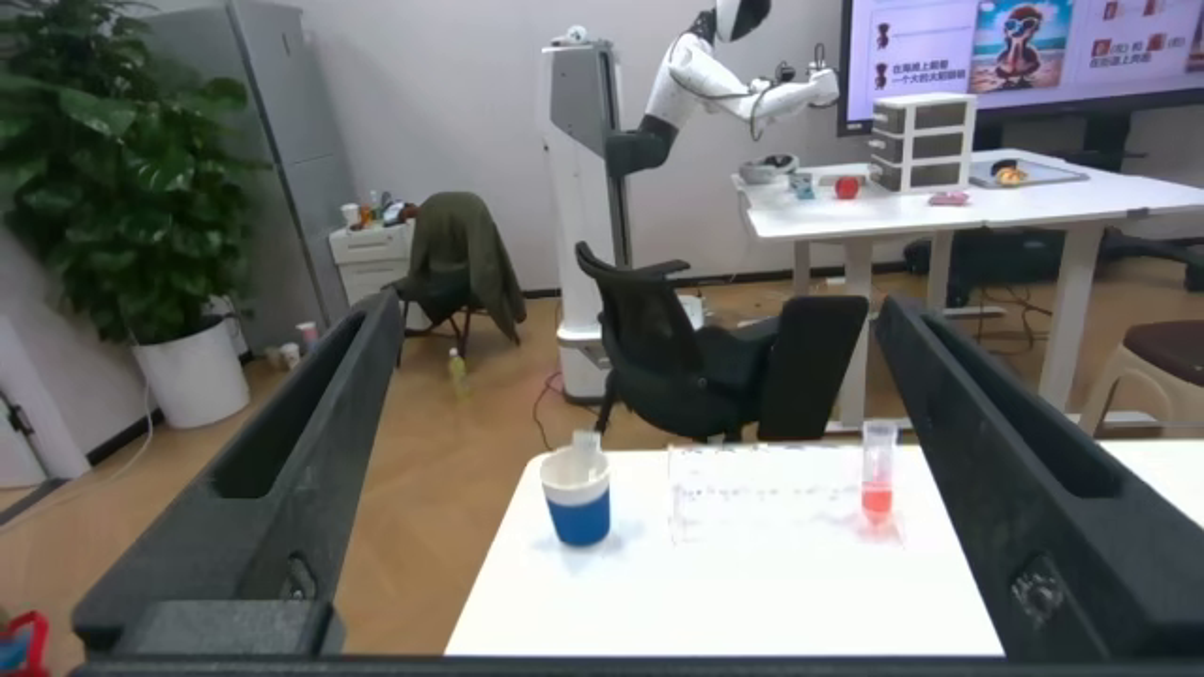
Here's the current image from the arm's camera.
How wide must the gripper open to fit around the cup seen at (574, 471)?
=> approximately 6 cm
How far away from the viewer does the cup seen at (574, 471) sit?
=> approximately 66 cm
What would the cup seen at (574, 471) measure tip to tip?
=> approximately 10 cm
